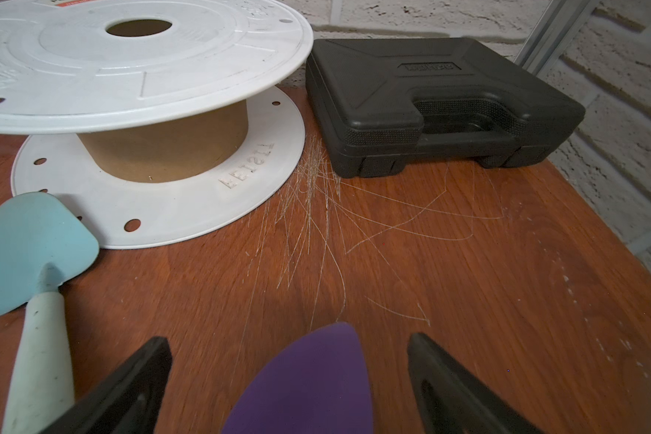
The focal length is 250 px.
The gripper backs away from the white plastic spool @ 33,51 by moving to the right.
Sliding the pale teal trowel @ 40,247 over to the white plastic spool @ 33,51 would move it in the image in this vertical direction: up.
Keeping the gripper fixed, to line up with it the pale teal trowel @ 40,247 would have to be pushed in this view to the right.
